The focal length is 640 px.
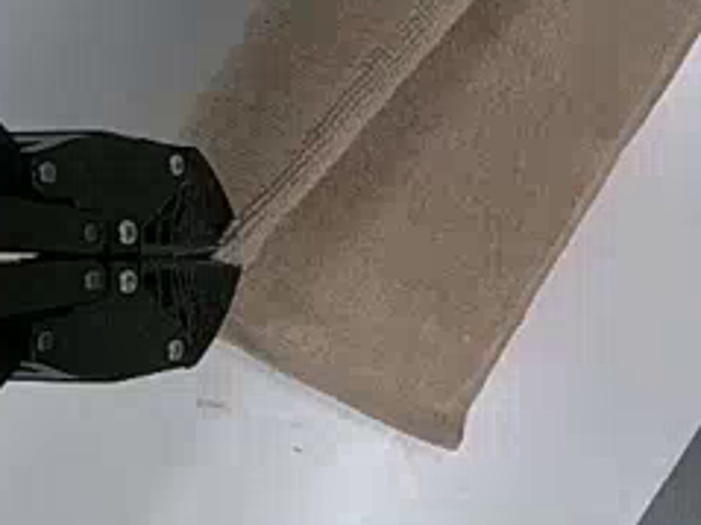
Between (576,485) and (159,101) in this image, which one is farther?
(576,485)

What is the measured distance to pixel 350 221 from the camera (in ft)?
1.021

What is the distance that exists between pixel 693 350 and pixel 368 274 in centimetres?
24.7

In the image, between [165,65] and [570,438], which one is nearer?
[165,65]

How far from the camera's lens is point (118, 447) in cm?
30.2

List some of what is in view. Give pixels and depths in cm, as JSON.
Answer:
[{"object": "towel", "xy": [453, 212], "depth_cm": 32.6}]

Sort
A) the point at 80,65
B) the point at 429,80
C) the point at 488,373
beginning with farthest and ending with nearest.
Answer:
the point at 488,373 > the point at 429,80 > the point at 80,65

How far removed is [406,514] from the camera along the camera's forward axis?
36.2cm

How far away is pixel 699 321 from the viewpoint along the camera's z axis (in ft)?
1.321

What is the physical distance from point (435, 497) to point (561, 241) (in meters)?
0.164

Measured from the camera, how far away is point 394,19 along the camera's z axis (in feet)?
0.938

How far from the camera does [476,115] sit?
0.317 metres

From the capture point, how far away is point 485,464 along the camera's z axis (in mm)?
372

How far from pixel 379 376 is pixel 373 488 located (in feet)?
0.215

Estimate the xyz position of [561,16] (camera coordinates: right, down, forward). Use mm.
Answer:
(111, -130, 319)

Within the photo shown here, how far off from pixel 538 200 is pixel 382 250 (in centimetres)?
9.3

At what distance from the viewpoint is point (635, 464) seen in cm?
41.3

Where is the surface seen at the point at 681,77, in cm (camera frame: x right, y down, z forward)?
(19.7, -11.1, 35.2)
